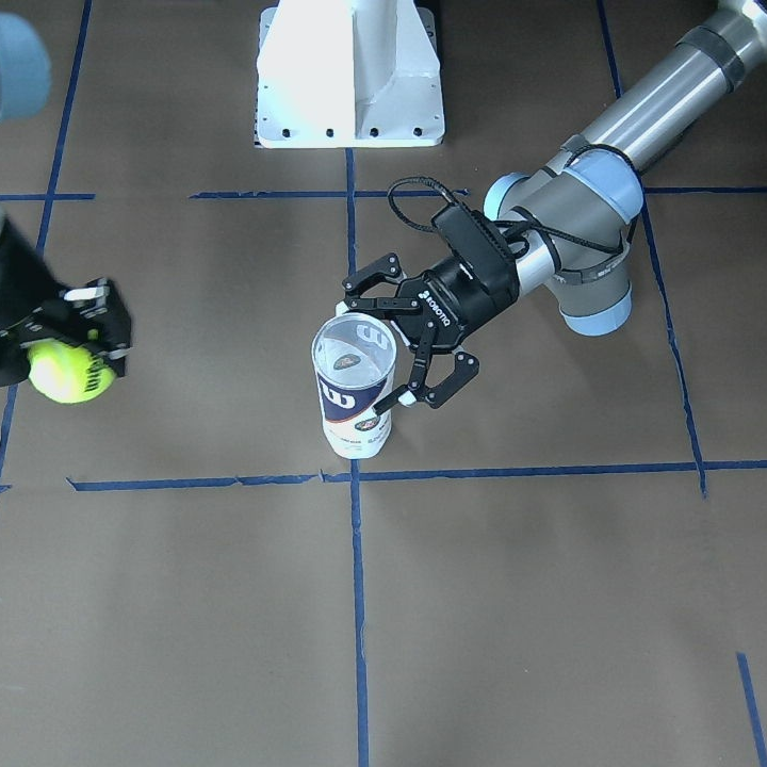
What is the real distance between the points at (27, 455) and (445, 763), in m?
0.559
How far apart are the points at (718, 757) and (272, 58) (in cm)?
101.1
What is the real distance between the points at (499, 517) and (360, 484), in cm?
15.9
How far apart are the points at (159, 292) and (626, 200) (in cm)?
56.9
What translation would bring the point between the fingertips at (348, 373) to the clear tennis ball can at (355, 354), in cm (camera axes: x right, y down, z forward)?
0.2, -2.1, 5.6
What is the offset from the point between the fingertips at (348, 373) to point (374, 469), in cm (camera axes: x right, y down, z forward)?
1.8, 10.6, 14.8
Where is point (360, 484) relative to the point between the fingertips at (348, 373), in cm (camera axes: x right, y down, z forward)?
0.2, 12.2, 14.1
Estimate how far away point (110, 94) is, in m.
1.051
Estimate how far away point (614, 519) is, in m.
0.830
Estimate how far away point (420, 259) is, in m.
0.960
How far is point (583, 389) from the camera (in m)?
0.890
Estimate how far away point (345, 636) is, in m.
0.764
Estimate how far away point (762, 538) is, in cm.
82.8
